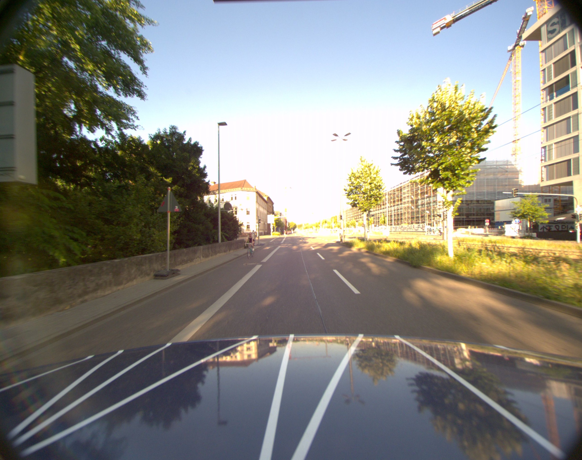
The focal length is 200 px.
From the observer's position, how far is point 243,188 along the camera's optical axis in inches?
2080

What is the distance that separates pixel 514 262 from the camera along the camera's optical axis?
7211 mm

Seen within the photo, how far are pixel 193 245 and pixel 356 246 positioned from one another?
443 inches

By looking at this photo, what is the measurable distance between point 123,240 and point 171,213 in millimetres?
1897

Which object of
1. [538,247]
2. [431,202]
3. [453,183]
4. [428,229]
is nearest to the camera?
[453,183]

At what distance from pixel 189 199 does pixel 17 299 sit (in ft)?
29.7

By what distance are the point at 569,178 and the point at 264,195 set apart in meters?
69.7

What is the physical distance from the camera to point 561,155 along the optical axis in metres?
30.6

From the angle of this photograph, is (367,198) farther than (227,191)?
No

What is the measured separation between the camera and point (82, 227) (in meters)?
6.12

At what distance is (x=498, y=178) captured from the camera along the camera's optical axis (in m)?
60.6

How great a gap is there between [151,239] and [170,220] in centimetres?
155

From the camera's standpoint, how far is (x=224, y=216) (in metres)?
16.4

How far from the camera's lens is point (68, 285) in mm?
4113

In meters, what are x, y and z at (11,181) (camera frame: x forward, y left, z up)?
(3.25, 4.46, 0.80)

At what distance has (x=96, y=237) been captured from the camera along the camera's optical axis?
21.3ft

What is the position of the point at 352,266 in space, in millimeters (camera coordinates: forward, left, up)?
(8929, -2648, -1505)

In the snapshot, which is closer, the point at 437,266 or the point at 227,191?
the point at 437,266

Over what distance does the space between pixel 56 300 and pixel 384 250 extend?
1243 centimetres

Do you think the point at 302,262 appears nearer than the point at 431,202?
Yes

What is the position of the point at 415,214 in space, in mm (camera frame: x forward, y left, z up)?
(73208, -44292, 6295)

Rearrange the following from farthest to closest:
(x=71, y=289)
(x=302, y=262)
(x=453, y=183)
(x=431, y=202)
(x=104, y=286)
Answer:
(x=431, y=202), (x=302, y=262), (x=453, y=183), (x=104, y=286), (x=71, y=289)

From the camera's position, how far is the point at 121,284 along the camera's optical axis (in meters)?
5.36
